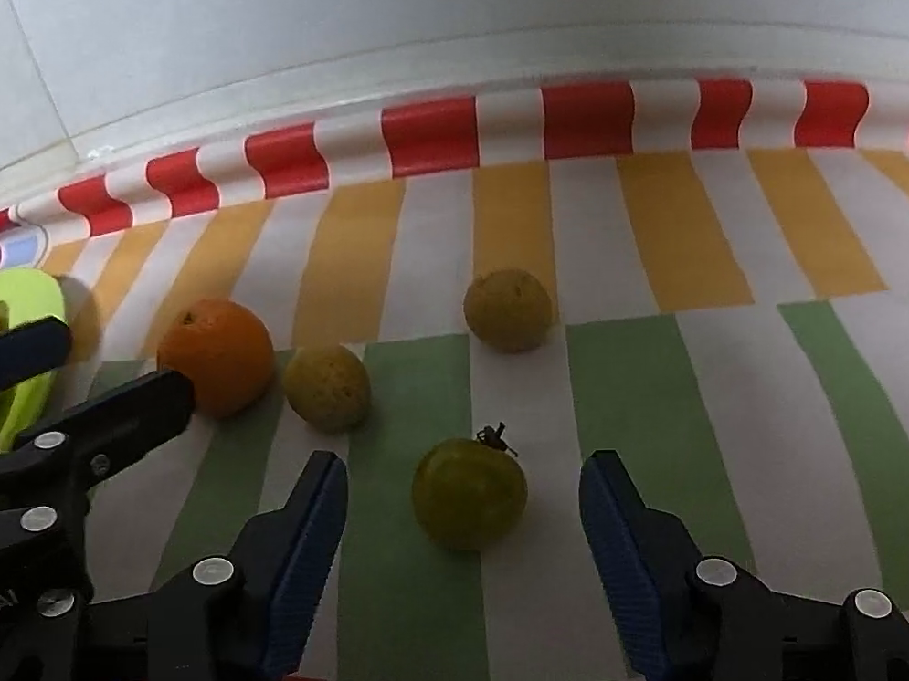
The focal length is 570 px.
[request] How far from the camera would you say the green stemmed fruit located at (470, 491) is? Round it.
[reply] 13 cm
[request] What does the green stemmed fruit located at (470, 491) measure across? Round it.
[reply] 3 cm
